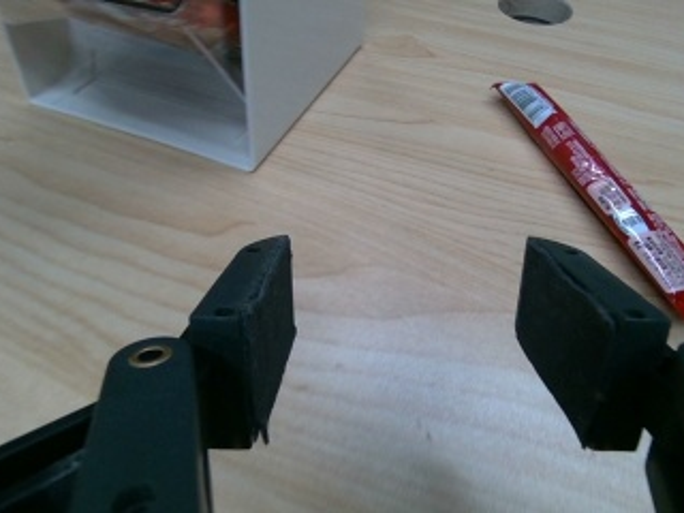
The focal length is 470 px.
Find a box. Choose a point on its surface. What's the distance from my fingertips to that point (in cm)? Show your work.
Where the fingertips would meet: pixel (405, 283), depth ≈ 11.2 cm
Box: pixel (214, 101), depth ≈ 24.0 cm
Ahead = object depth - fingertip depth = 24.0 - 11.2 = 12.8 cm
Right of the fingertips ≈ -8.9 cm
Down from the fingertips ≈ -8.7 cm
Total distance = sqrt(ahead^2 + right^2 + down^2) = sqrt(12.8^2 + (-8.9)^2 + (-8.7)^2) = 17.9 cm
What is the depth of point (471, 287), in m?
0.174
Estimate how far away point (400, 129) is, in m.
0.231
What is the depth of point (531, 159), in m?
0.219
